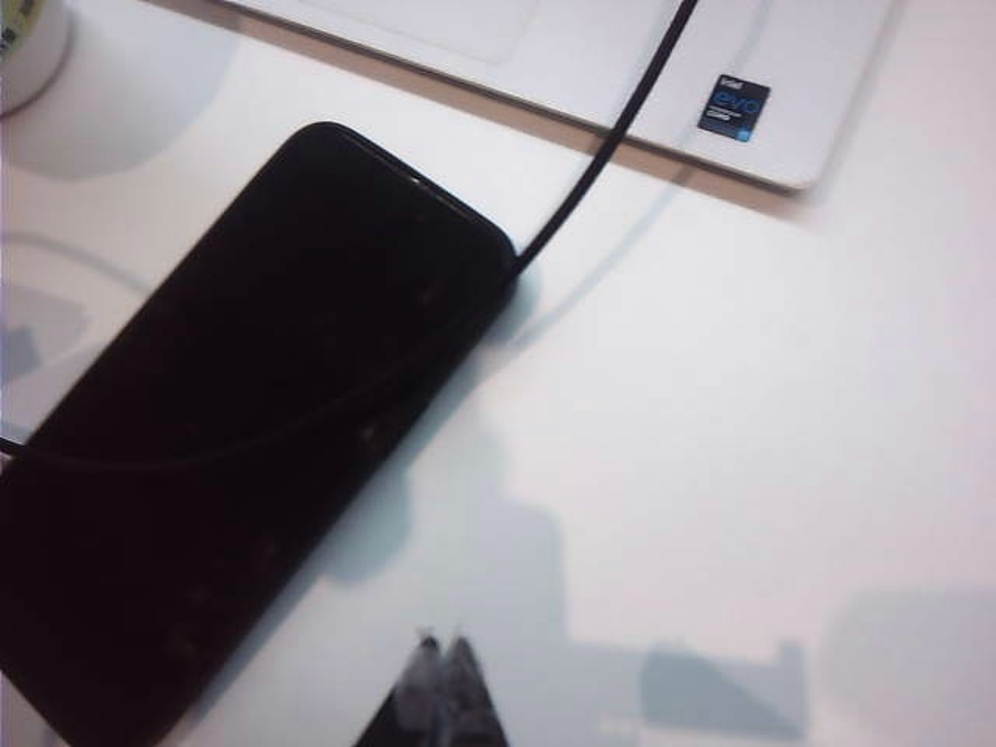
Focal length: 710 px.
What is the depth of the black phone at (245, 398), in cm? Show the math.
Real size ~ 16.5 cm
Opposite edges: (19, 687), (421, 176)
Apparent size = sqrt((421 - 19)**2 + (687 - 176)**2) = 650 px
Distance from the camera = focal length * real size / apparent size = 710 * 16.5 / 650 = 18.0 cm
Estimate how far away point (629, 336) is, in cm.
18.7
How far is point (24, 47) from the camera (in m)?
0.213
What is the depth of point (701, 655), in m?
0.166
